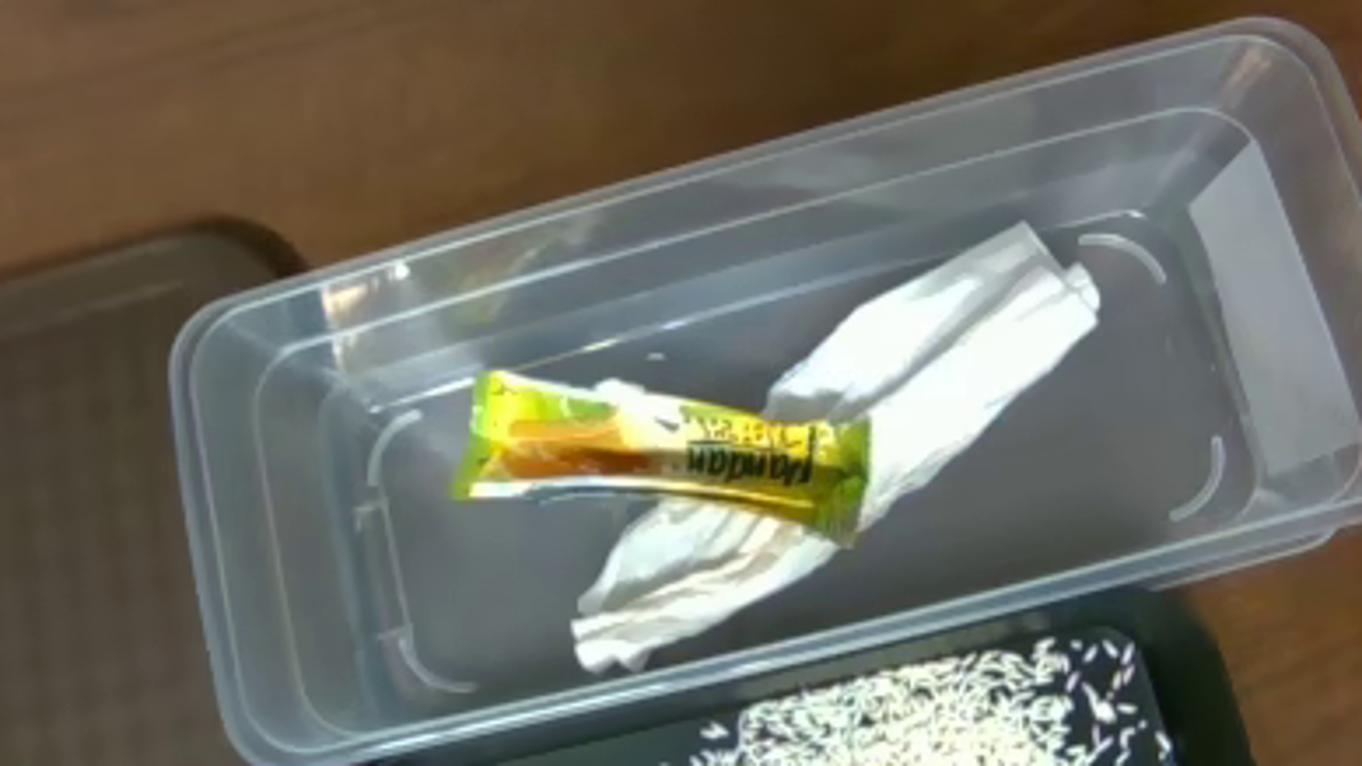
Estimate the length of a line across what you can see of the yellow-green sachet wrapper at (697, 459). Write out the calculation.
True span ≈ 12.8 cm
Edges: (472, 434), (865, 478)
Apparent span = √((865 - 472)² + (478 - 434)²) = 395 px
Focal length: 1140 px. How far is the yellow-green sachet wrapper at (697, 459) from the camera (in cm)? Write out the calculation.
Distance from the camera = focal length × true span / apparent span = 1140 × 12.8 / 395 = 36.9 cm
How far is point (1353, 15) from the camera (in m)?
0.387
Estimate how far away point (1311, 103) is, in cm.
28.7
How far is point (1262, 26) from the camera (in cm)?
28.9
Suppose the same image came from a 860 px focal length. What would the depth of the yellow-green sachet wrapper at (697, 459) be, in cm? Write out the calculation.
Distance from the camera = focal length × true span / apparent span = 860 × 12.8 / 395 = 27.9 cm
